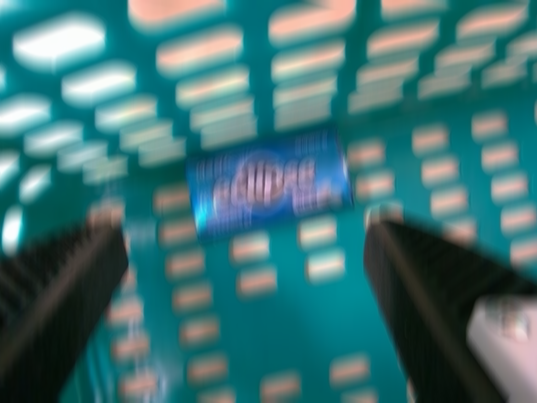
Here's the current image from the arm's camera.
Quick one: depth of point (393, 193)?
Its depth is about 18.0 cm.

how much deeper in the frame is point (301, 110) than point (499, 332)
Looks like 8.5 cm.

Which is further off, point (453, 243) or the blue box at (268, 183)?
Probably the blue box at (268, 183).

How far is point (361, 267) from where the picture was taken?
Somewhere near 17.7 cm.

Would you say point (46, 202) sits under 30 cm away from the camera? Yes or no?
Yes.

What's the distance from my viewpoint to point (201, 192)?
It's roughly 15.9 cm from the lens.

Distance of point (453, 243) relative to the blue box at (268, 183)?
approx 8.6 cm

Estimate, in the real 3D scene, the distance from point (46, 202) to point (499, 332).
About 18.2 cm.

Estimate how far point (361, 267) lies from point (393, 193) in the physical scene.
About 4.4 cm, straight-line.

